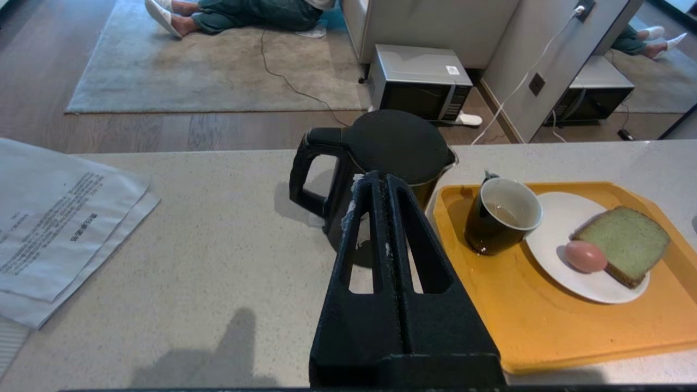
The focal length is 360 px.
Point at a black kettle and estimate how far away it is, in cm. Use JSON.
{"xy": [390, 143], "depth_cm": 39.6}
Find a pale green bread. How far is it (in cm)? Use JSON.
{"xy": [633, 241], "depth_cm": 56.1}
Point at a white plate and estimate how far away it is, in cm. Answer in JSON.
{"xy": [569, 208], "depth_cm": 61.6}
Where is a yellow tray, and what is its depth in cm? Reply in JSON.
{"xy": [555, 331], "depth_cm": 48.7}
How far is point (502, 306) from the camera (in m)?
0.499
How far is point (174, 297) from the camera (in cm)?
44.2
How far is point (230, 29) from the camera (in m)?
2.330
